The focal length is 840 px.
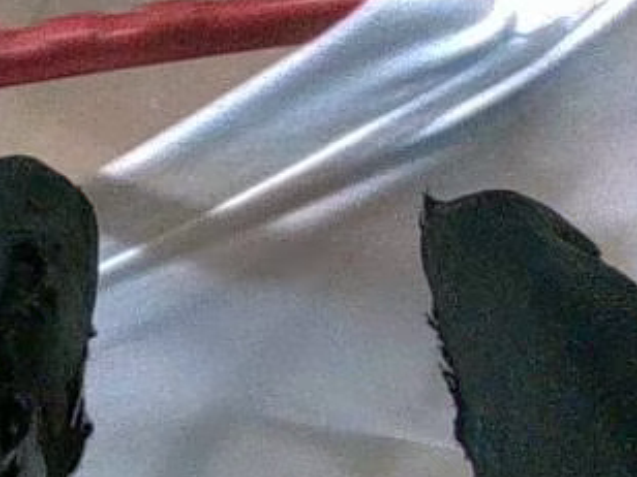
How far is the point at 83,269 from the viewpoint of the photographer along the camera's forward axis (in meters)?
0.09

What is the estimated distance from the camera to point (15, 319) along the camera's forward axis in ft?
0.22

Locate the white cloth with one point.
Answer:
(362, 331)

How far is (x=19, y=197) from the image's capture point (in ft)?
0.28

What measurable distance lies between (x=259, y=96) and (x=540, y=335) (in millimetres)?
58

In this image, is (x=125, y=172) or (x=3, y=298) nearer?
(x=3, y=298)

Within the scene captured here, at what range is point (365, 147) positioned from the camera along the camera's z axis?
12.9 centimetres

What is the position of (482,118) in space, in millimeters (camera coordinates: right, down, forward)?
(25, -19, 133)

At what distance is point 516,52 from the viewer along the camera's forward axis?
12.6cm

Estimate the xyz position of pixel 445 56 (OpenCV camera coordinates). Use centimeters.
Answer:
(1.8, -2.6, 12.0)

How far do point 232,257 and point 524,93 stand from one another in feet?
0.17

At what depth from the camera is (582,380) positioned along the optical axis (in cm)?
7.0

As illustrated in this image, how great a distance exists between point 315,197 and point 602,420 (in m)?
0.07

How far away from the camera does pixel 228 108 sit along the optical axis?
0.12m

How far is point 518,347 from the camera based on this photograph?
0.258ft
